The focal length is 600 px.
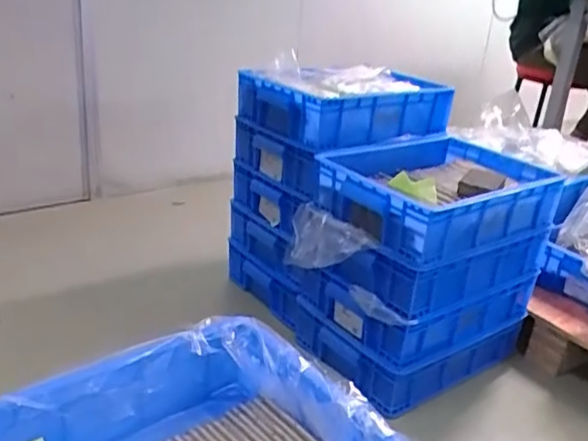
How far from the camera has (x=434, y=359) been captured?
1.119 metres

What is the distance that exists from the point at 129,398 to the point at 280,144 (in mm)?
715

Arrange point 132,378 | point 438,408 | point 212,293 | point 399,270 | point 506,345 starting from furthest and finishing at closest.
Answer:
point 212,293 → point 506,345 → point 438,408 → point 399,270 → point 132,378

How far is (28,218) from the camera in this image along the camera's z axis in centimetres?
185.6

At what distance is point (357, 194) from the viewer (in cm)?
107.3

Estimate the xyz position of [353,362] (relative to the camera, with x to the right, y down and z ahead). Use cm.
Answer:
(11.3, 27.1, 114.8)

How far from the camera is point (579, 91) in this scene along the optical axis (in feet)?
7.224

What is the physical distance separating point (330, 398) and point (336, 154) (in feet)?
2.008

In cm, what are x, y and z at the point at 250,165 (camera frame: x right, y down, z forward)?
(-9.8, -12.5, 138.0)

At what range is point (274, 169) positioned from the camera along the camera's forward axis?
132.7 cm

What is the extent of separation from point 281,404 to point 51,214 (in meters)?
1.341

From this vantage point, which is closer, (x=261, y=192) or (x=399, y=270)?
(x=399, y=270)

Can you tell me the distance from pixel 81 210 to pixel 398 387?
1.214m

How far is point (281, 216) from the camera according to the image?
50.66 inches

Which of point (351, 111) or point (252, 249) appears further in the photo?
point (252, 249)

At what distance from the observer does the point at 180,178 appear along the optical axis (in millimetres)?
1997

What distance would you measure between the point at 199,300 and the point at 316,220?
18.46 inches

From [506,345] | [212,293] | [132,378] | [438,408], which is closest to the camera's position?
[132,378]

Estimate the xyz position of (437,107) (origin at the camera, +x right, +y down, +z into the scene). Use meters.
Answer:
(0.318, -0.249, 1.333)

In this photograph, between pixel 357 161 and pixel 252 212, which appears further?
pixel 252 212

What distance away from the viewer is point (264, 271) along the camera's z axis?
149.6cm

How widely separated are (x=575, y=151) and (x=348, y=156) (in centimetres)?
63.6

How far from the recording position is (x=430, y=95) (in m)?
1.306
